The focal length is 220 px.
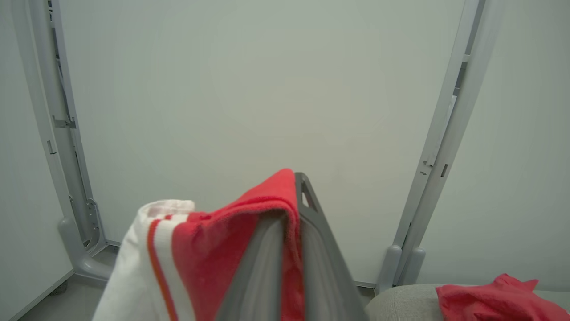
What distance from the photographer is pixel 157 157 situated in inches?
24.92

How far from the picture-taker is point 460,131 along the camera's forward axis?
1.749 feet

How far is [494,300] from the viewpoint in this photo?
0.238 meters

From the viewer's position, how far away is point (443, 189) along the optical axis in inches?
22.88

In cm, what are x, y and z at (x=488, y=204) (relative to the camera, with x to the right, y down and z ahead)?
(55.8, 12.1, 57.7)

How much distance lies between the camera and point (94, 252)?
0.723 metres

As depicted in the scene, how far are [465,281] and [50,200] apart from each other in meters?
1.215

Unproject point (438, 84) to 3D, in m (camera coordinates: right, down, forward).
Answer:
(0.363, -0.178, 0.502)

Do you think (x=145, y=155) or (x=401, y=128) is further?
(x=145, y=155)

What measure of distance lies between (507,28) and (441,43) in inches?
5.51

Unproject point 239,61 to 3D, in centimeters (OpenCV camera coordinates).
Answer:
(-10.8, -23.7, 52.0)

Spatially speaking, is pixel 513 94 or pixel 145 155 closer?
pixel 513 94

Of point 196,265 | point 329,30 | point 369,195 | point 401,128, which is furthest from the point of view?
point 369,195

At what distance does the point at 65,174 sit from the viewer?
610mm

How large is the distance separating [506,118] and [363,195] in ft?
1.271

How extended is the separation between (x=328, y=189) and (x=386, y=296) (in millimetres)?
284

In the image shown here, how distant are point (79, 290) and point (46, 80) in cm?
62.8

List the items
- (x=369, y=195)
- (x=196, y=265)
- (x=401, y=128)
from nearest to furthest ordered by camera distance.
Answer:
(x=196, y=265) < (x=401, y=128) < (x=369, y=195)

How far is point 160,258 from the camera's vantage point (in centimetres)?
10.4

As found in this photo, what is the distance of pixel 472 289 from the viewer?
271mm

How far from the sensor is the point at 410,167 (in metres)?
0.573

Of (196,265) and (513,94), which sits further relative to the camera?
(513,94)

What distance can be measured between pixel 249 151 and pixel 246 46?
0.260m
